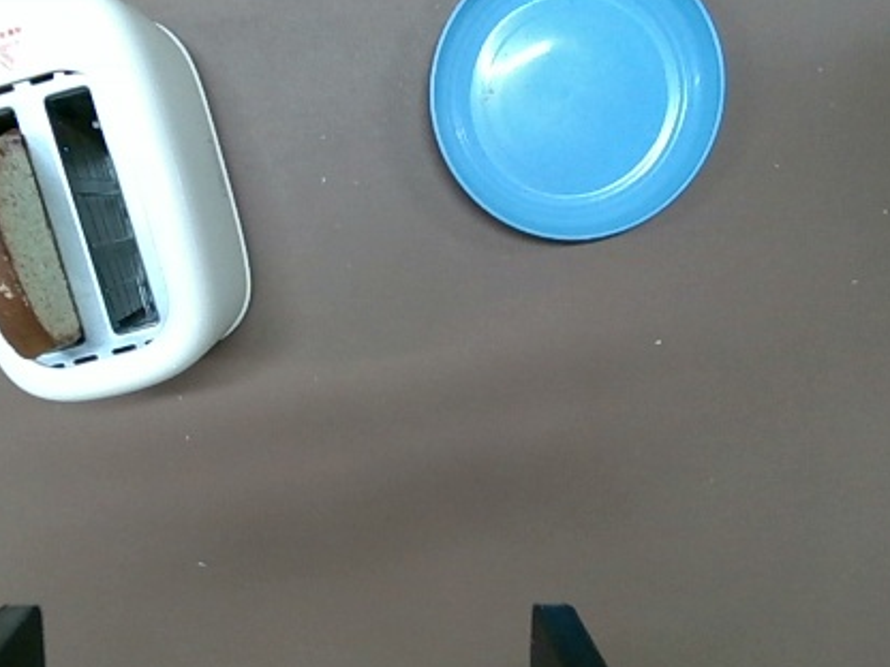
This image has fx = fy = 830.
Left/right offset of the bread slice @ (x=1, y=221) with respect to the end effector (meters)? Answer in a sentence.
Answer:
The sideways correction needed to align the end effector with the bread slice @ (x=1, y=221) is 0.144m to the left.
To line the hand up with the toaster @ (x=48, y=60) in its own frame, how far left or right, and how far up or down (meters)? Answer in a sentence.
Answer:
Aligning the claw with the toaster @ (x=48, y=60) in gripper coordinates takes 0.140m to the left and 0.166m up.
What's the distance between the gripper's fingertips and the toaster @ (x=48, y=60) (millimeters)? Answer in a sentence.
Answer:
The gap from the gripper tips to the toaster @ (x=48, y=60) is around 349mm.
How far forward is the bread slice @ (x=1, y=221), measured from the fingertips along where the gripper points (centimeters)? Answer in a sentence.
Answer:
In the gripper's forward direction, the gap from the tips to the bread slice @ (x=1, y=221) measures 21.7cm.
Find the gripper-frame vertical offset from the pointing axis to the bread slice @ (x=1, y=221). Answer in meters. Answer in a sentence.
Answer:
For the arm to point straight at the bread slice @ (x=1, y=221), its up/down shift in the gripper's frame is 0.084m up.
